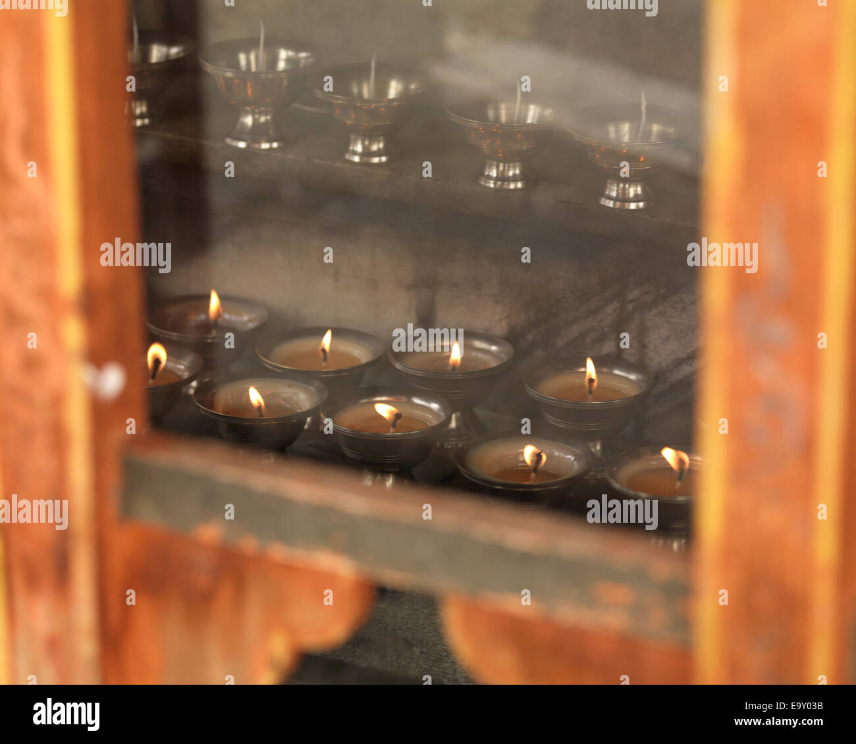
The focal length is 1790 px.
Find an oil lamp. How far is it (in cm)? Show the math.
Position in the image: (525, 466)
Edges: (456, 461), (590, 467)
Size in pixels = √((590 − 456)² + (467 − 461)²) = 134 px
Actual size ≈ 7.5 cm
Depth = focal length × actual size / size in pixels = 1790 × 7.5 / 134 = 100.2 cm
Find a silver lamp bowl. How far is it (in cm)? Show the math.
Position in the image: (272, 393)
Edges: (199, 408), (322, 403)
Size in pixels = √((322 − 199)² + (408 − 403)²) = 123 px
Actual size ≈ 7.2 cm
Depth = focal length × actual size / size in pixels = 1790 × 7.2 / 123 = 104.8 cm
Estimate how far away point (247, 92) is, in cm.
110.8
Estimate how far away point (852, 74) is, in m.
0.56
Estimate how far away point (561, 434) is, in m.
1.05
